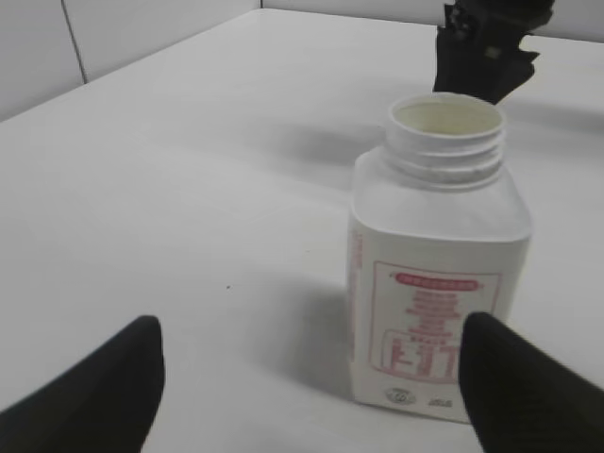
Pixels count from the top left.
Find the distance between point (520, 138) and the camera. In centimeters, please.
38.5 cm
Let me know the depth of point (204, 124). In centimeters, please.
41.3 cm
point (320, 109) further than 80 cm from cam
Nope
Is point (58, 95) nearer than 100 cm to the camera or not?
Yep
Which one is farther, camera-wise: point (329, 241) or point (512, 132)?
Point (512, 132)
